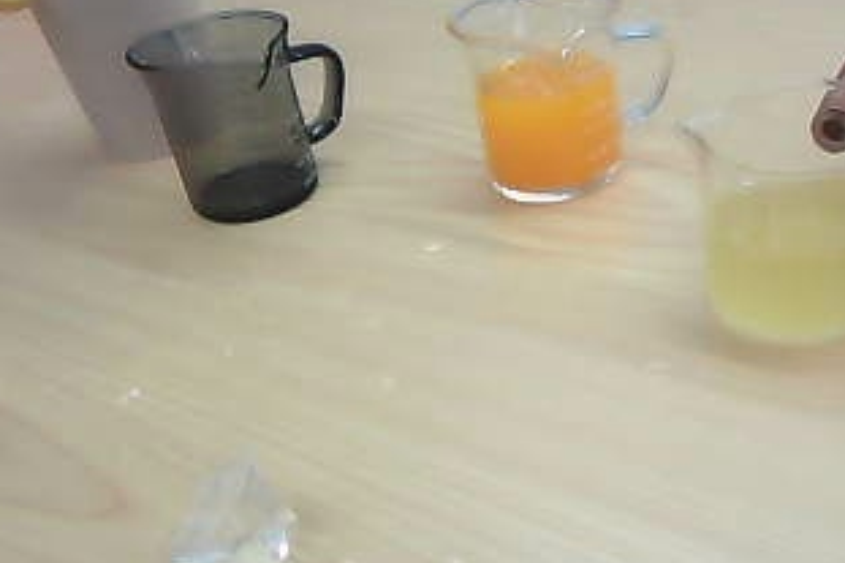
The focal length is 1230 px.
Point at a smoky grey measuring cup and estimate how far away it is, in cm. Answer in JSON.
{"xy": [235, 115], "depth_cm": 44.2}
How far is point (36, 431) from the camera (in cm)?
36.9
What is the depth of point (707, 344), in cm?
35.9
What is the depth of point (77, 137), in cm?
54.7
